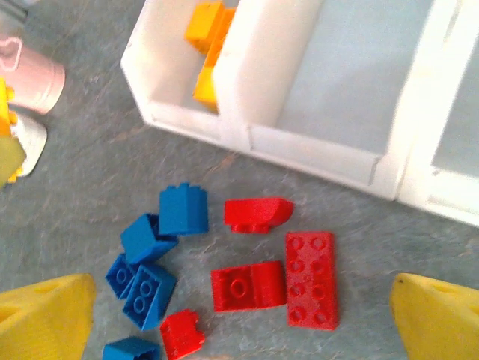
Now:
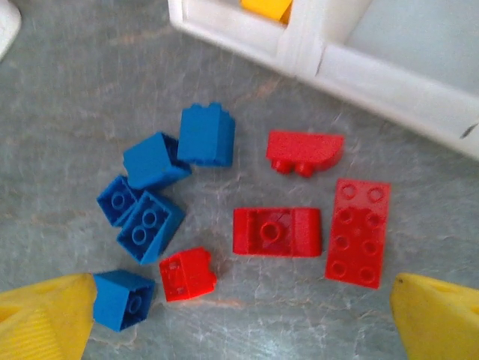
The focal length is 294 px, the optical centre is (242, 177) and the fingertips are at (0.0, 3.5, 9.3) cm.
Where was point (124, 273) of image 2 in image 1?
[134, 340]
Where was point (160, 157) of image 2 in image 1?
[146, 234]
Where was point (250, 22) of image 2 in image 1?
[196, 116]
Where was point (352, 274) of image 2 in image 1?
[308, 319]
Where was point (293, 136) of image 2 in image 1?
[241, 203]
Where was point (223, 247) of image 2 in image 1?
[209, 305]
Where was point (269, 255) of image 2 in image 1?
[240, 309]
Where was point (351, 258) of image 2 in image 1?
[305, 304]
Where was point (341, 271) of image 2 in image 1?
[299, 317]
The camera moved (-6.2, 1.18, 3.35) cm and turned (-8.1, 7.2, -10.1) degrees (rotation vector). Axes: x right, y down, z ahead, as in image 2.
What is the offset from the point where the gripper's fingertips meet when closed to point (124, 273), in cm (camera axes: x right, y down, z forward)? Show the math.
In image 1: (134, 340)
Lens distortion: small
Corrected for the turn = (134, 340) rotated by (8.1, -7.2, 10.1) degrees = (74, 273)
Shift in x = 74 - 124 = -50 px
Pixels from centre = 74 - 242 = -168 px
Depth = (focal length * move right - pixels from centre * move ahead) / shift = (294 * (-6.2) - (-168) * 3.35) / (-50) = (-1822.8 - (-562.8)) / (-50) = -1260 / (-50) = 25.2 cm
Right of the camera = (x - centre x) * depth / focal length = (124 - 242) * 25.2 / 294 = -10.1 cm
Down from the camera = (y - centre y) * depth / focal length = (273 - 177) * 25.2 / 294 = 8.2 cm
From the fingertips = (right, down, depth) - fingertips = (-10.1, 8.2, 25.2) - (0.0, 3.5, 9.3) = (-10.1, 4.7, 15.9) cm
Between the fingers? no
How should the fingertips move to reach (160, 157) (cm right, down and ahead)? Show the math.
In image 1: (146, 234)
Lens distortion: small
Corrected for the turn = (146, 234) rotated by (8.1, -7.2, 10.1) degrees = (100, 172)
Shift in x = 100 - 160 = -60 px
Pixels from centre = 100 - 242 = -142 px
Depth = (focal length * move right - pixels from centre * move ahead) / shift = (294 * (-6.2) - (-142) * 3.35) / (-60) = (-1822.8 - (-475.7)) / (-60) = -1347.1 / (-60) = 22.5 cm
Right of the camera = (x - centre x) * depth / focal length = (160 - 242) * 22.5 / 294 = -6.3 cm
Down from the camera = (y - centre y) * depth / focal length = (157 - 177) * 22.5 / 294 = -1.5 cm
From the fingertips = (right, down, depth) - fingertips = (-6.3, -1.5, 22.5) - (0.0, 3.5, 9.3) = (-6.3, -5.0, 13.2) cm
Between the fingers? no
